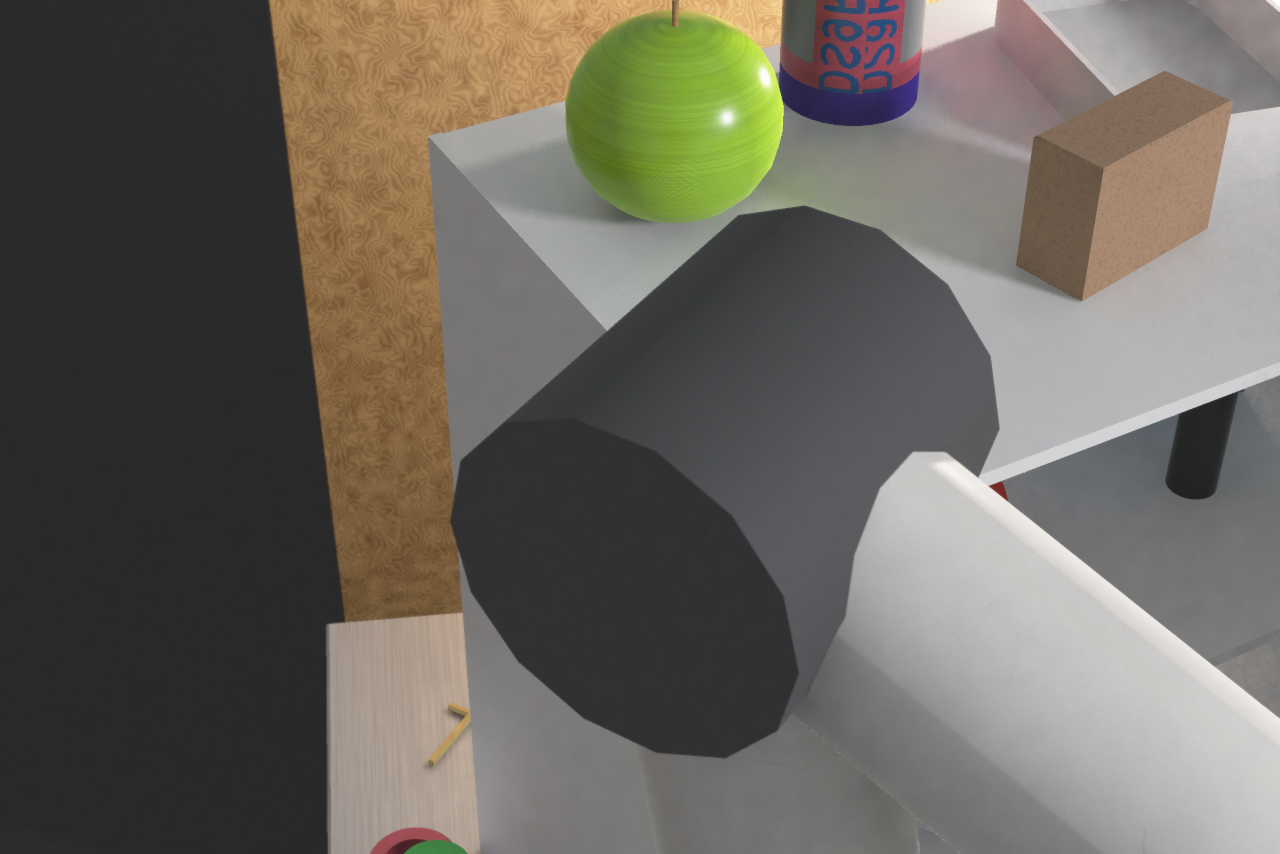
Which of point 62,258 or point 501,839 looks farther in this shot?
point 62,258

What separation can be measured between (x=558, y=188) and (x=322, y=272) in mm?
672

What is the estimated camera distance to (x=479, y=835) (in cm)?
109.8

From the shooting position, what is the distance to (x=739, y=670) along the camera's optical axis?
49.4cm

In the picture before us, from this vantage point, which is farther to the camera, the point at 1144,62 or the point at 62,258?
the point at 62,258

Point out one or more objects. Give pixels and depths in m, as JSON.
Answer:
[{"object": "hex key", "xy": [453, 734], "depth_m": 1.165}]

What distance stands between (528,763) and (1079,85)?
0.407 meters

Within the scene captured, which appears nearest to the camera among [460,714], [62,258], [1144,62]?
[1144,62]

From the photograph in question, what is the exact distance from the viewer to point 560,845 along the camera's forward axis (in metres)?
0.968

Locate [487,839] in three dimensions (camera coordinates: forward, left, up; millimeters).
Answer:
(1085, 81, -220)

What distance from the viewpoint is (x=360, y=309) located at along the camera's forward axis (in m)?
1.466

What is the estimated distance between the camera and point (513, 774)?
1.003 meters

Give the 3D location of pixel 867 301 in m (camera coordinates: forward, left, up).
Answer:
(0.524, -0.059, 0.032)

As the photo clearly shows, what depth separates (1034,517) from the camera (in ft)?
2.845

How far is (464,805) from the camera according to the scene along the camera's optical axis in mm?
1129

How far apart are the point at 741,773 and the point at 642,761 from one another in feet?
0.136

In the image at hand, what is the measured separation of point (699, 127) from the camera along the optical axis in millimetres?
729

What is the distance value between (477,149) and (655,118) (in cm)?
11.8
